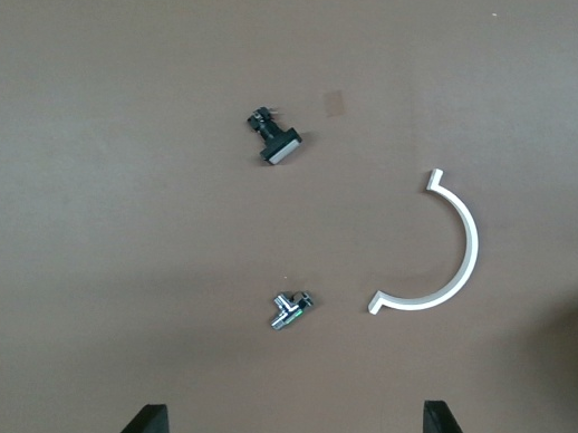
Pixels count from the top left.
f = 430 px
[request] In the tool frame, where vertically is the white curved strip at (471, 249) compared with the gripper's line of pointing (centimeters)?
[reply] up by 3.0
[request] How far ahead of the fingertips is the white curved strip at (471, 249), measured along the gripper's pointing direction (centimeters)? Digits only.
[reply] 36.8
[request] is the white curved strip at (471, 249) on the gripper's right side
[reply] yes
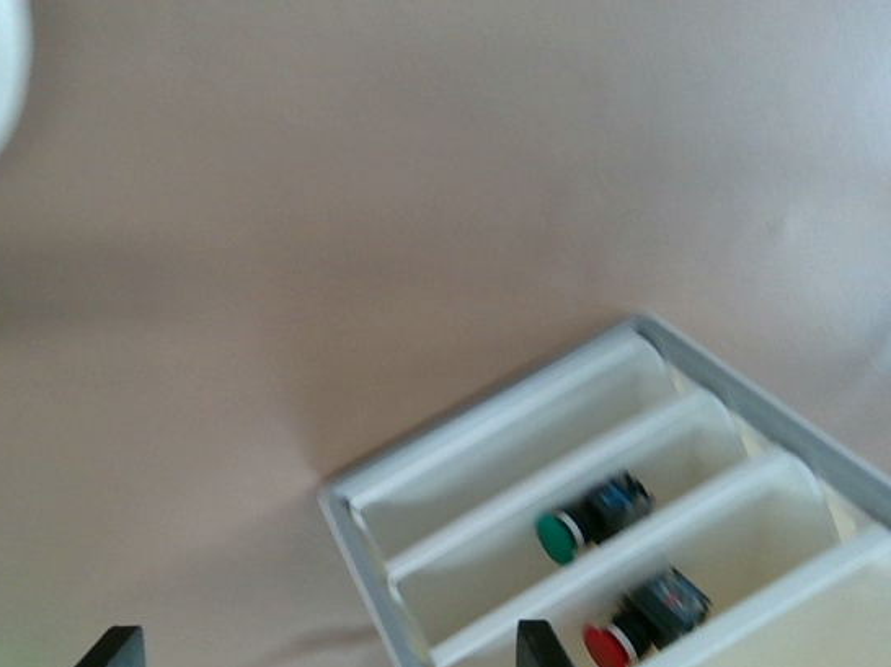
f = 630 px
[request] How far ahead of the fingertips is the red button at (647, 620), measured along the gripper's pointing direction (centimeters)? Digits only.
[reply] 23.2
[request] is the red button at (647, 620) on the gripper's right side
[reply] yes
